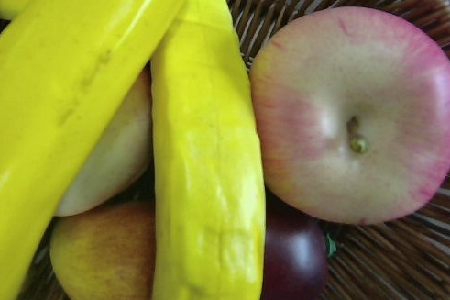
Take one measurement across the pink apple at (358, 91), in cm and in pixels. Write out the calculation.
Physical size ≈ 7.6 cm
Endpoints: (345, 7), (378, 221)
Size in pixels = √((378 − 345)² + (221 − 7)²) = 217 px
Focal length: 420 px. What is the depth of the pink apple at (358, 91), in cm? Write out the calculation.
Depth = focal length × physical size ÷ size in pixels = 420 × 7.6 ÷ 217 = 14.7 cm
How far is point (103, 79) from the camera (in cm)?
12.3
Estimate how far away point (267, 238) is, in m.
0.164
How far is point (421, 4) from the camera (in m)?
0.177
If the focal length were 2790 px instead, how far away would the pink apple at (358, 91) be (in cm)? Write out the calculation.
Depth = focal length × physical size ÷ size in pixels = 2790 × 7.6 ÷ 217 = 97.7 cm
